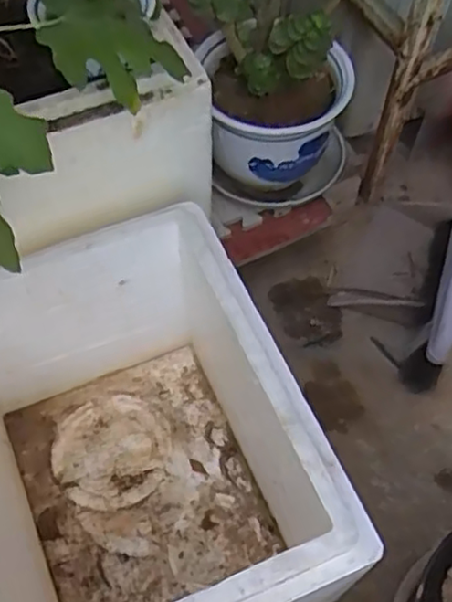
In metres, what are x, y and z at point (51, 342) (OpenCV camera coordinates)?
(-0.229, 0.055, 0.879)

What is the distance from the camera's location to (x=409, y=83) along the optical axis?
1.01 meters

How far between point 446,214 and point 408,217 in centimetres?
7.5

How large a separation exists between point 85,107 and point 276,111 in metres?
0.37

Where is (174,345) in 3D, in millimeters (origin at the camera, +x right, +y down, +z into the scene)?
(-77, 68, 1008)

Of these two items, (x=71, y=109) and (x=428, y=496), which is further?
(x=428, y=496)

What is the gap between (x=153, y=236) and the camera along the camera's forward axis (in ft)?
2.55

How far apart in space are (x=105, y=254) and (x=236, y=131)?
274 millimetres

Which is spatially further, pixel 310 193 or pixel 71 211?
pixel 310 193

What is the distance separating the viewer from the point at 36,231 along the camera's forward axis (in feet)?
2.67

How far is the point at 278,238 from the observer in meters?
1.05

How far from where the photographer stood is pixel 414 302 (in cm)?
106.0

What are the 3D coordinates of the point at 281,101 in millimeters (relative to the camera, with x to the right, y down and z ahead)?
(81, -289, 999)

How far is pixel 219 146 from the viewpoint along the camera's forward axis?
0.95m

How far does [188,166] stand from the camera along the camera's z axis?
830mm

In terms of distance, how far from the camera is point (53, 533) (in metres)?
0.89

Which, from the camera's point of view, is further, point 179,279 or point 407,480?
point 407,480

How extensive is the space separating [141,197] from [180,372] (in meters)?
0.29

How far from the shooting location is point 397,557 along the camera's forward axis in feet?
3.00

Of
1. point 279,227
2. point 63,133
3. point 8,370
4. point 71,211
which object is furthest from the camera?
point 279,227

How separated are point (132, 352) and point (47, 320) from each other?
0.18 m

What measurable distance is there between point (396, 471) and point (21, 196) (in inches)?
25.07

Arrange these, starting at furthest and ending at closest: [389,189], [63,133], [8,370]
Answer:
1. [389,189]
2. [8,370]
3. [63,133]
